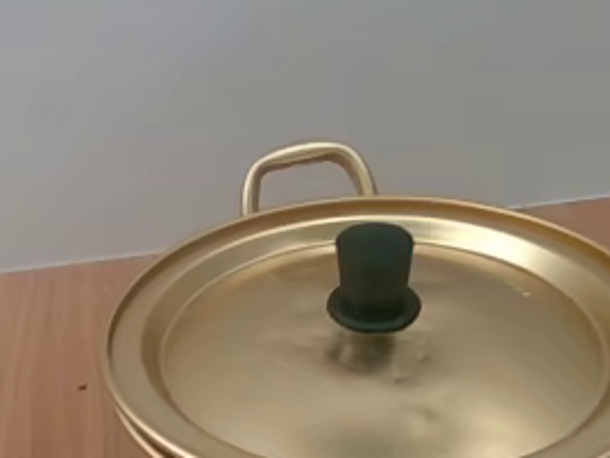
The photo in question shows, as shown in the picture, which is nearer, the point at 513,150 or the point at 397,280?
the point at 397,280

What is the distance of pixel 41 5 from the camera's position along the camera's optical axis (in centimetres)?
41.4

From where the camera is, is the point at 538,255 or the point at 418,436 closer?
the point at 418,436

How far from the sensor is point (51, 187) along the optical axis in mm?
455

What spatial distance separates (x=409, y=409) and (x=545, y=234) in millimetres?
112

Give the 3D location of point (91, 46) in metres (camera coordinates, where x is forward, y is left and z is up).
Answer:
(0.427, 0.103, 0.088)

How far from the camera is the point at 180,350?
0.279m

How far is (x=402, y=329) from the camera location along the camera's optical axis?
0.268 metres

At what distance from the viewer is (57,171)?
1.483ft

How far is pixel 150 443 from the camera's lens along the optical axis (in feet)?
0.779

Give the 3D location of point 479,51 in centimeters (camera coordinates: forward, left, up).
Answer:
(46.5, -8.3, 8.6)

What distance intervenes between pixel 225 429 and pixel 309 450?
0.084 feet

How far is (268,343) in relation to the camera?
268 millimetres

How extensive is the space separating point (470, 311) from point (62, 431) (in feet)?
0.565

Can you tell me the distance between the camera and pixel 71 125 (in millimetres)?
443

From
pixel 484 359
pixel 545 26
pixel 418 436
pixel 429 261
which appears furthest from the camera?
pixel 545 26

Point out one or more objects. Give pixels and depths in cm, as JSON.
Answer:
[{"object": "black knob", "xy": [377, 275], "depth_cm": 26.4}]

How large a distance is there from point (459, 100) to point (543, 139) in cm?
5.2
